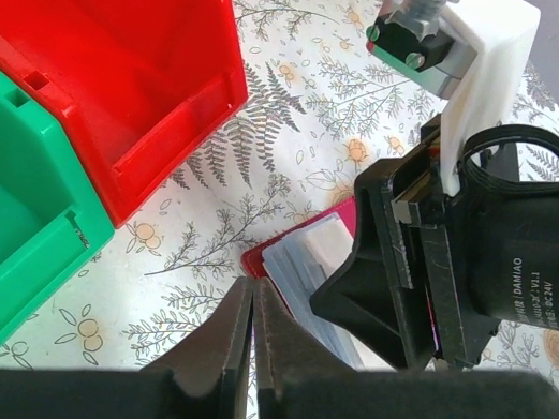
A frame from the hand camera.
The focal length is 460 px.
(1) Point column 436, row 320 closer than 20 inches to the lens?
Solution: yes
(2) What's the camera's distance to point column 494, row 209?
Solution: Roughly 177 millimetres.
